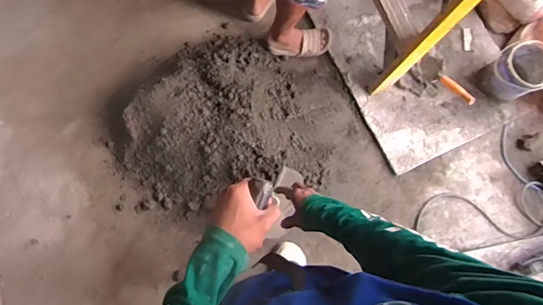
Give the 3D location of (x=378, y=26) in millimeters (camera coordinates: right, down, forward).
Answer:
(417, -495, 1565)

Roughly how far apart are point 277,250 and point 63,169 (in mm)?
807

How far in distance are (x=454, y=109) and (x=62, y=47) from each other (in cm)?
150.9

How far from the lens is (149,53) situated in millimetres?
1477

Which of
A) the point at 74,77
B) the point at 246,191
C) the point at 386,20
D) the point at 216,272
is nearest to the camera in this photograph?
the point at 216,272

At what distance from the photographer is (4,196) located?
143.2cm

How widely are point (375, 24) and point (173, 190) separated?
0.989 metres

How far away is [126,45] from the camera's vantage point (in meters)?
1.498

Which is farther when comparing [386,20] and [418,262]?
[386,20]

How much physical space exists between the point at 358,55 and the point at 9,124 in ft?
4.342

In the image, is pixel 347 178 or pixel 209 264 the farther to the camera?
pixel 347 178

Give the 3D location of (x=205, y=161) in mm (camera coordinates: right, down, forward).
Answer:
(-224, 28, 1394)

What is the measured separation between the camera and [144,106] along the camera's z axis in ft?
4.533

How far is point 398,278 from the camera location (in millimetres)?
553

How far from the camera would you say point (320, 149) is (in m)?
1.514

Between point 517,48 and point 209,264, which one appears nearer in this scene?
point 209,264

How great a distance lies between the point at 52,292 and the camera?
1.343 metres

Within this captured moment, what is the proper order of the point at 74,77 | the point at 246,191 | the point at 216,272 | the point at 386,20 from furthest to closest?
the point at 74,77 > the point at 386,20 > the point at 246,191 > the point at 216,272

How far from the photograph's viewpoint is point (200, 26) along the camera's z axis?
62.30 inches

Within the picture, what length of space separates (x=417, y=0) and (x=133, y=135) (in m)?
1.260

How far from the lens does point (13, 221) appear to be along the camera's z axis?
1.400 meters

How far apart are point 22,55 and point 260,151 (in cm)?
99.4

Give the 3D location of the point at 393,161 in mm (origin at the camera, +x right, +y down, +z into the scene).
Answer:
(444, 30, 1503)
